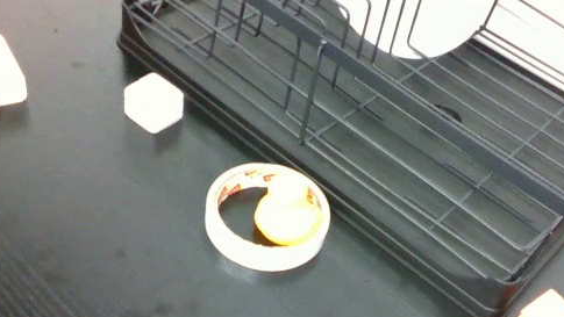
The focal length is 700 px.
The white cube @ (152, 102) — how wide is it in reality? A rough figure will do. 5 cm.
